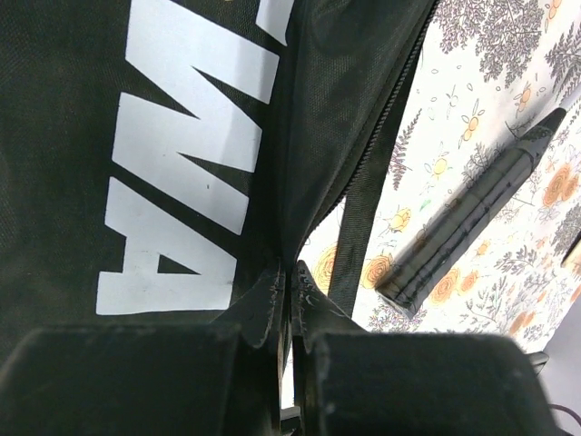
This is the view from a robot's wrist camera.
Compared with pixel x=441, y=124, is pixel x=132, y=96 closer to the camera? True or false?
true
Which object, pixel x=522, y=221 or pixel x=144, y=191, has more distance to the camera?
pixel x=522, y=221
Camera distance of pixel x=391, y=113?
18.9 centimetres
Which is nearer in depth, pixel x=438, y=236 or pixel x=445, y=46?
pixel x=445, y=46
